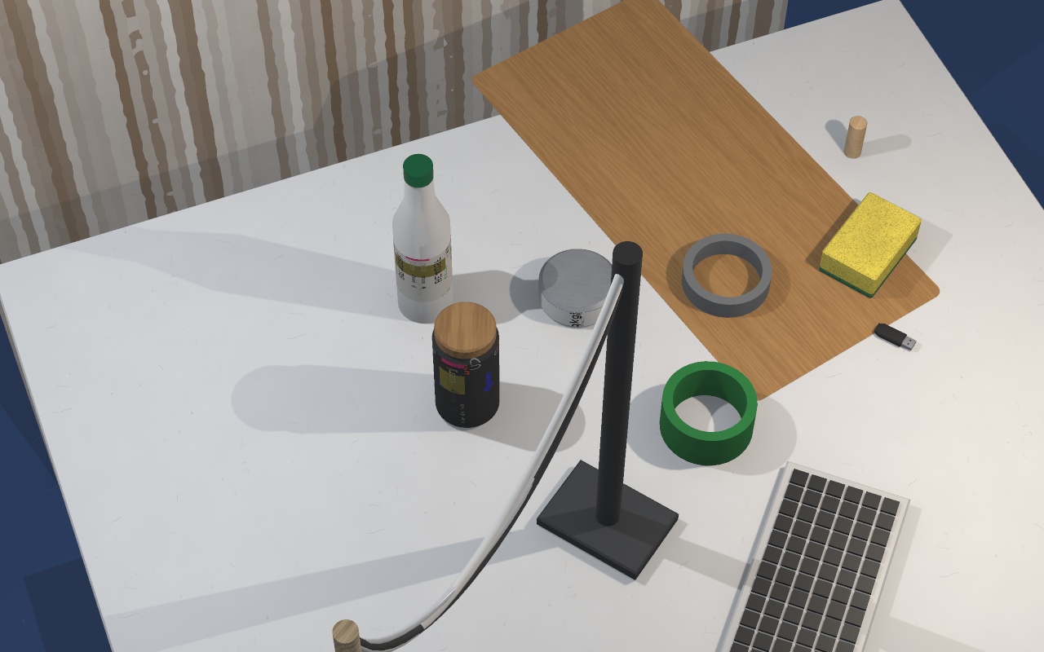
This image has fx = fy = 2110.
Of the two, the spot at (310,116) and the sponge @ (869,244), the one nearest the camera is the sponge @ (869,244).
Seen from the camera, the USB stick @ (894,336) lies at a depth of 7 ft.
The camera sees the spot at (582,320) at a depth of 7 ft.
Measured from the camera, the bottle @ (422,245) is 7 ft away.
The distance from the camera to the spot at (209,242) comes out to 8 ft.
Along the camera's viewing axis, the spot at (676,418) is 7 ft out.
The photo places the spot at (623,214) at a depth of 8 ft.
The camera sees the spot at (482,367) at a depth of 7 ft.
